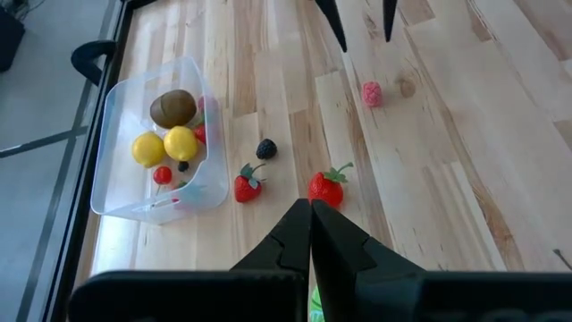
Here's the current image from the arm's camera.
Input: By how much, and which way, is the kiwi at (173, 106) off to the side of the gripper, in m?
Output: left by 0.166 metres
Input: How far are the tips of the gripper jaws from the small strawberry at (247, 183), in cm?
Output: about 23.0 centimetres
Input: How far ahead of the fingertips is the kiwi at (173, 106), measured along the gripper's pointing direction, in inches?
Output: about 11.7 inches
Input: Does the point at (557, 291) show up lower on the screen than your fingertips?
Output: yes
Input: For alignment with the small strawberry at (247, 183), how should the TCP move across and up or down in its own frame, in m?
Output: left by 0.058 metres and down by 0.079 metres
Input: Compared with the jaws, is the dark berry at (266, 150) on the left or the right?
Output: left
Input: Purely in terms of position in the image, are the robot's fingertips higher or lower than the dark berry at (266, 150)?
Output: lower
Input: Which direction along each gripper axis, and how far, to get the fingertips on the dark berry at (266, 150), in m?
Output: left by 0.037 metres, down by 0.050 metres and forward by 0.240 metres
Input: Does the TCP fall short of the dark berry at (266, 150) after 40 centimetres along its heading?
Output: no
